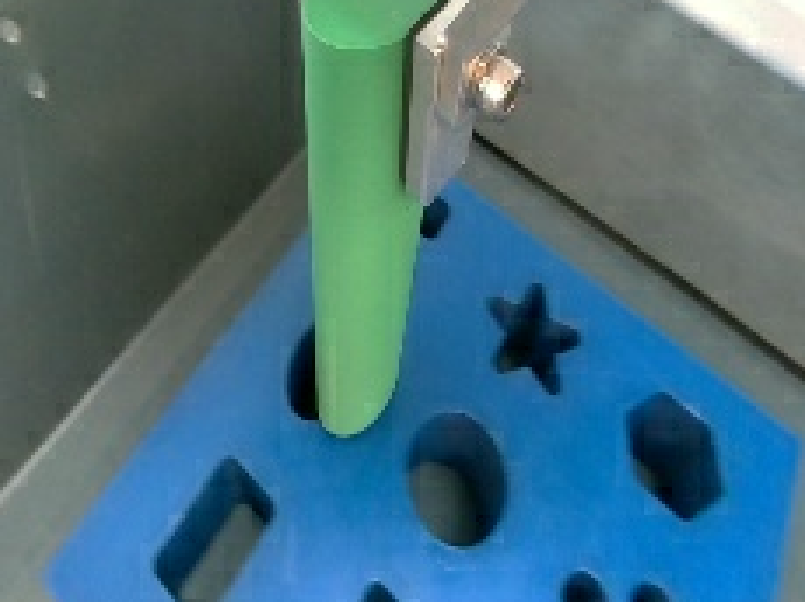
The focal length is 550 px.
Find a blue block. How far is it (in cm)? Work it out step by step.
Pixel: (635, 512)
Endpoints: (152, 434), (785, 434)
Size in the image = 785 - 152 = 633 px
Real size ≈ 27.9 cm
Distance = focal length · real size / size in the image = 550 · 27.9 / 633 = 24.2 cm
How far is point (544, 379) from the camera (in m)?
0.281
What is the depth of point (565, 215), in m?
0.358
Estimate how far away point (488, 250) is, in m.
0.281
